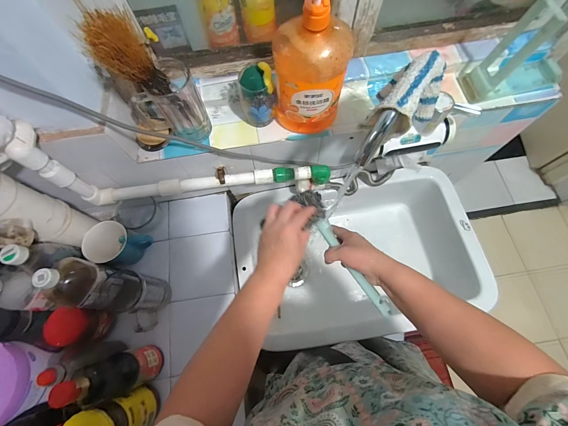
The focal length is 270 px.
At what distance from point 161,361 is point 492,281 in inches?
30.45

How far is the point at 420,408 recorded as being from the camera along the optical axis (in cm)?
25.7

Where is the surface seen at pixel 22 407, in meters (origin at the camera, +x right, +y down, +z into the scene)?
(-0.418, 0.310, 0.432)

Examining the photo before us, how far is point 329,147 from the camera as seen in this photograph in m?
0.631

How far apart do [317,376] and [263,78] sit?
472mm

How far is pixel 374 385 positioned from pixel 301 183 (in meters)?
0.458

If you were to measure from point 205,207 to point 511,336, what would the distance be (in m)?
0.626

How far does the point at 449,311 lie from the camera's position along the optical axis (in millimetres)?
339

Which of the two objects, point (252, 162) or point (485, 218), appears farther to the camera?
point (485, 218)

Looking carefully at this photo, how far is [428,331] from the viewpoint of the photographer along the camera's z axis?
13.89 inches

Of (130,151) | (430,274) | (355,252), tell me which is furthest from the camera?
(430,274)

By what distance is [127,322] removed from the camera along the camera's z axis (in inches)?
23.88

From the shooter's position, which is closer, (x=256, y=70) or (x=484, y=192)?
(x=256, y=70)

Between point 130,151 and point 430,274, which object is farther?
point 430,274

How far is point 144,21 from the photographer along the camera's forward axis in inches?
19.02

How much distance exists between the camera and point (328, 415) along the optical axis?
286 millimetres

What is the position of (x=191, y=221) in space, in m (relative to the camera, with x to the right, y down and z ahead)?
(-0.236, 0.023, 0.693)

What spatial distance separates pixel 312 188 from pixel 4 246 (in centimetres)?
59.3

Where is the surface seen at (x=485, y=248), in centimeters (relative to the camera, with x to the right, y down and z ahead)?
(115.8, 20.2, 157.2)

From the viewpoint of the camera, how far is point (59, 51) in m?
0.379

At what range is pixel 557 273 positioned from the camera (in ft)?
4.554

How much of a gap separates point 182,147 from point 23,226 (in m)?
0.285

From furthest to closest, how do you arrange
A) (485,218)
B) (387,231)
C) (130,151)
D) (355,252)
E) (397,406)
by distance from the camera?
1. (485,218)
2. (387,231)
3. (130,151)
4. (355,252)
5. (397,406)
